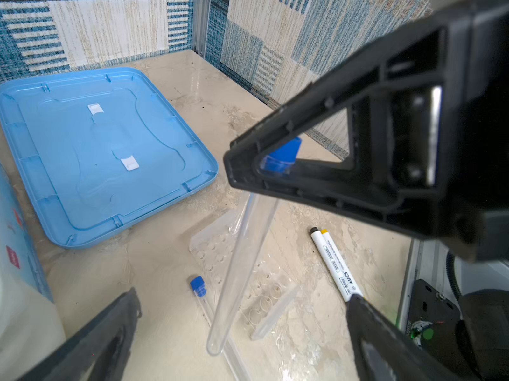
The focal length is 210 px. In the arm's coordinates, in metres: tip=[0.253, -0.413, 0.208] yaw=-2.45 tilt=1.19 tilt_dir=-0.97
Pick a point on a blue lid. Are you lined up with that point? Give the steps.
Blue lid: at (111, 157)
Going straight down, the gripper lands at: (199, 352)
Gap right in the picture ~ -0.168 m
Gap up in the picture ~ 0.231 m
Picture right, in the arm's axes = (cos(yaw), sin(yaw)) = (cos(-2.45), sin(-2.45)) = (-0.770, -0.638)
Picture up, in the arm's axes = (-sin(yaw), cos(yaw)) = (0.638, -0.770)
Move = gap right * picture right + gap up * picture up = -0.168 * (-0.770, -0.638) + 0.231 * (0.638, -0.770) = (0.277, -0.071) m
Target = tip + move = (0.253, -0.413) + (0.277, -0.071) = (0.530, -0.484) m
Distance to move = sqrt(0.277**2 + (-0.071)**2) = 0.286 m
Lined up (within 0.02 m)? 0.286 >= 0.02, so no
